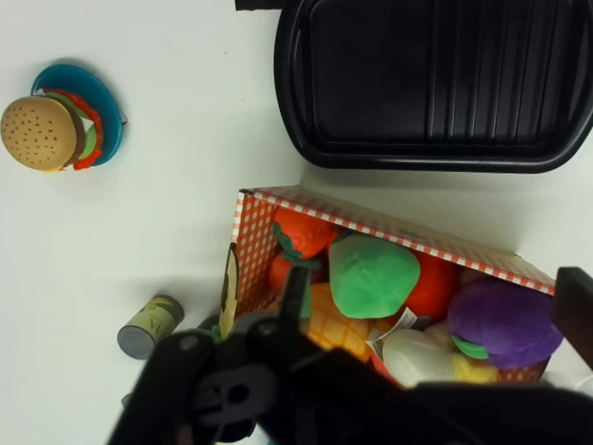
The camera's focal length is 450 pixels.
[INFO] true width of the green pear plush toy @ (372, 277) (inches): 2.6
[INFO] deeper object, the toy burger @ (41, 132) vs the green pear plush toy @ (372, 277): toy burger
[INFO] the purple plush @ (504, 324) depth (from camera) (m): 0.328
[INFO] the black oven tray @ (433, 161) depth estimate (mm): 384
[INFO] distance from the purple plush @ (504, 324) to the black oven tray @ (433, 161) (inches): 5.6
